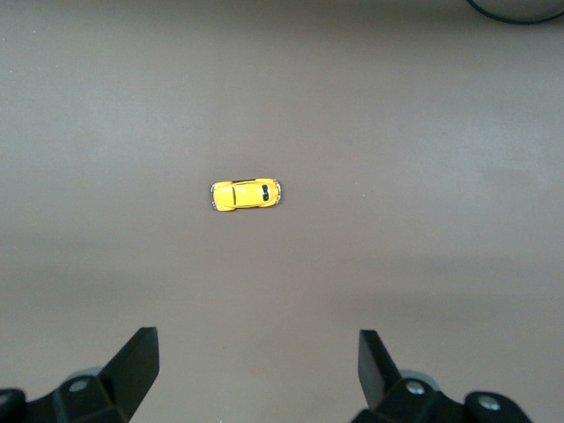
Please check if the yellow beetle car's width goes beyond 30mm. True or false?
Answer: true
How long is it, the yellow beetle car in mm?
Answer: 110mm
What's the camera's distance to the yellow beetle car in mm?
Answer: 537mm
